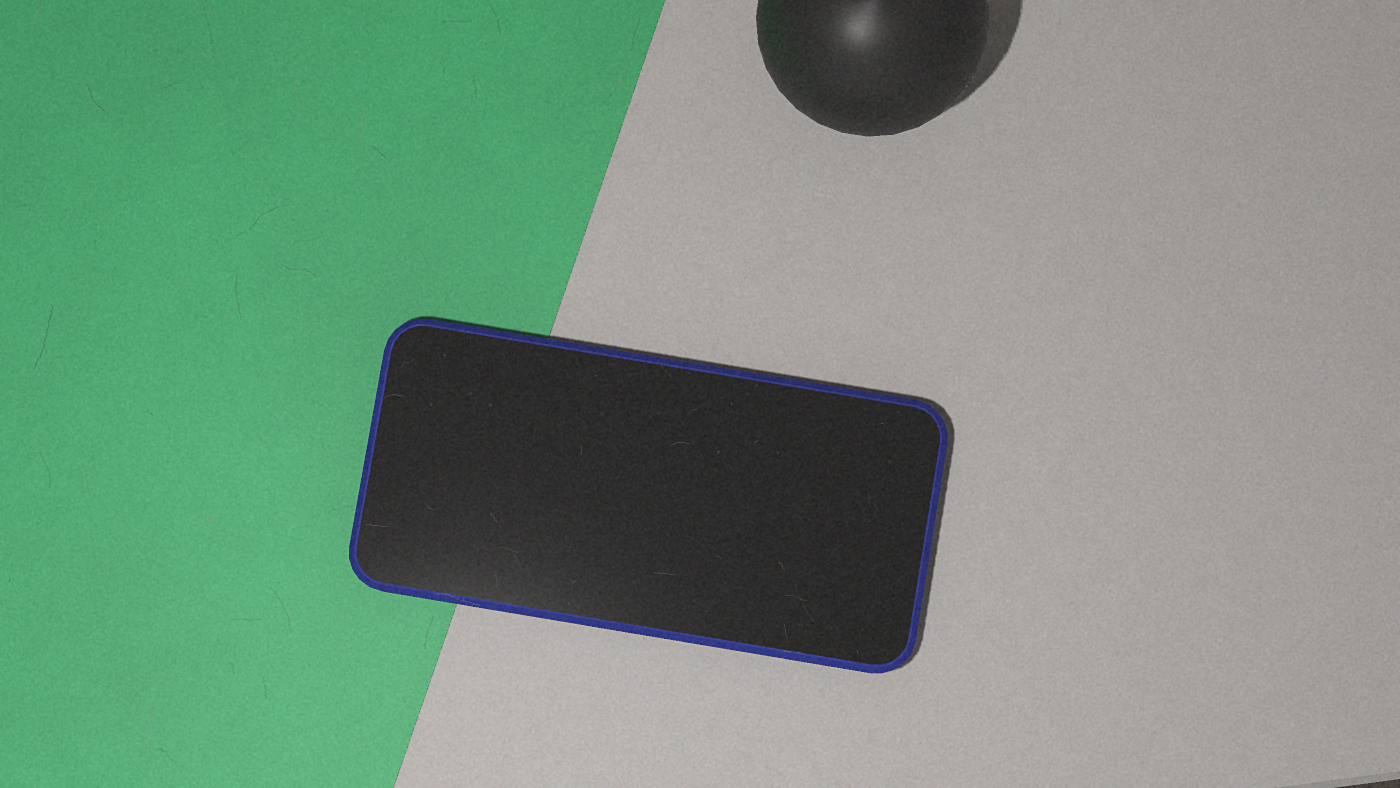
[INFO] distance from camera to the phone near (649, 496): 0.82m.
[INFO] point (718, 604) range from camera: 0.82m.
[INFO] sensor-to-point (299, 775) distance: 0.82m.
